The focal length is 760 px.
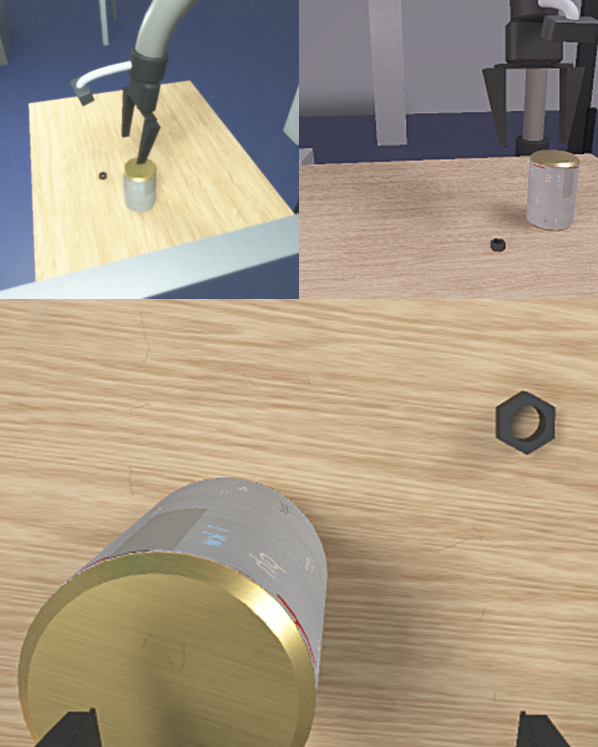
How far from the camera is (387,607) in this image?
29.3 centimetres

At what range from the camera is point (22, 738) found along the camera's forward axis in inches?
12.46

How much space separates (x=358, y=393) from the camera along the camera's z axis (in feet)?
0.903

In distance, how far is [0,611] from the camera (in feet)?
0.996

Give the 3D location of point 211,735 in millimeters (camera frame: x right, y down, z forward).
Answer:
(-22, 53, 188)

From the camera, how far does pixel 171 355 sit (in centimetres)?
27.7

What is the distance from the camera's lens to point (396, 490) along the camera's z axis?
282mm

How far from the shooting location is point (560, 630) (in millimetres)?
291

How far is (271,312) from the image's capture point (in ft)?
0.888

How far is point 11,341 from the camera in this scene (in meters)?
0.279

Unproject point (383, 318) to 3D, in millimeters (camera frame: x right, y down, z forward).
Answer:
(30, -72, 269)
